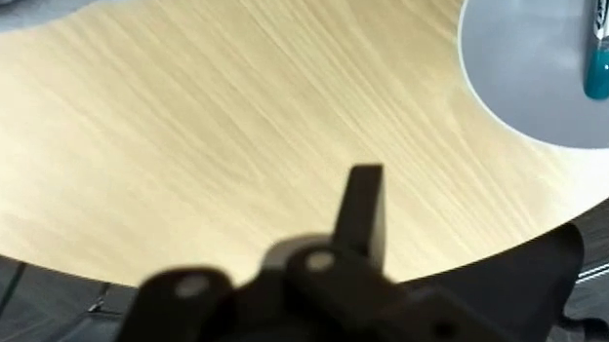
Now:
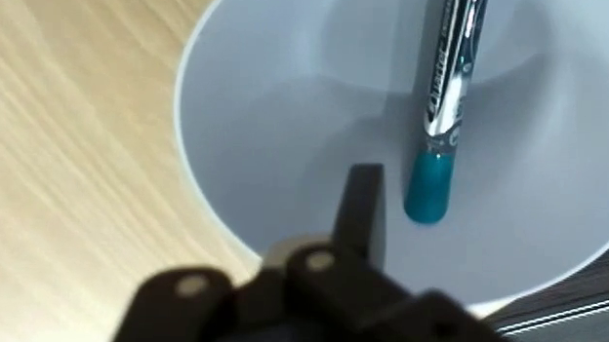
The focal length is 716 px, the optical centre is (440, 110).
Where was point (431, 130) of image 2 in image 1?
[600, 34]
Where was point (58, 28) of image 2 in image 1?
[360, 6]
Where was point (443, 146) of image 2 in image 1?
[608, 44]
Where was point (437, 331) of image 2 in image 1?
on the gripper
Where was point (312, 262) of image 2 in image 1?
on the gripper
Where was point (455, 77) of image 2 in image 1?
out of view
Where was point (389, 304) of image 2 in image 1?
on the gripper
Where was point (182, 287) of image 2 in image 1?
on the gripper
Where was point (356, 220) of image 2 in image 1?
on the gripper
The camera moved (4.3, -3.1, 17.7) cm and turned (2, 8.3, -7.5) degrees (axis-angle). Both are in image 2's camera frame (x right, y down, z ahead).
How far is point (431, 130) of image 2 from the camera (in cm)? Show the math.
In image 1: (600, 34)
Lens distortion: small
Corrected for the turn = (600, 34) rotated by (-2, -8.3, 7.5) degrees = (500, 75)
Shift in x = 500 - 431 = 69 px
Pixels from centre = 500 - 440 = 60 px
Depth = (focal length * move right - pixels from centre * move ahead) / shift = (716 * 4.3 - 60 * 17.7) / 69 = (3078.8 - 1062) / 69 = 2016.8 / 69 = 29.2 cm
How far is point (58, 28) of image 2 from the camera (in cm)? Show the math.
In image 1: (360, 6)
Lens distortion: small
Corrected for the turn = (360, 6) rotated by (-2, -8.3, 7.5) degrees = (267, 12)
Shift in x = 267 - 58 = 209 px
Pixels from centre = 267 - 440 = -173 px
Depth = (focal length * move right - pixels from centre * move ahead) / shift = (716 * 4.3 - (-173) * 17.7) / 209 = (3078.8 - (-3062.1)) / 209 = 6140.9 / 209 = 29.4 cm
